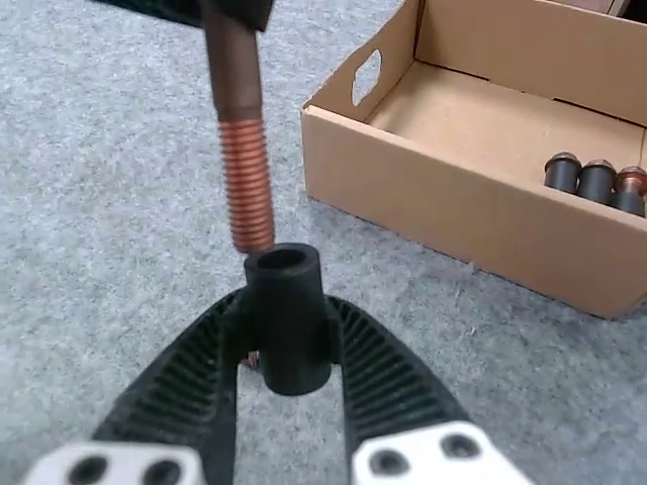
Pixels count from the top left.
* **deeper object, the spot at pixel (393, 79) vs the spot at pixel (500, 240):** the spot at pixel (393, 79)
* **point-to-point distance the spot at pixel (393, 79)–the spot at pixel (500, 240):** 18 centimeters
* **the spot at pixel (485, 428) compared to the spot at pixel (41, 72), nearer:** the spot at pixel (485, 428)
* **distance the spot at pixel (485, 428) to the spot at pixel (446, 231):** 10 centimeters
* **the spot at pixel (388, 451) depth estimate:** 8 centimeters
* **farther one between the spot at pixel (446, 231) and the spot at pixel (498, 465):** the spot at pixel (446, 231)
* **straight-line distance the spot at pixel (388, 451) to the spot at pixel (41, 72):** 44 centimeters
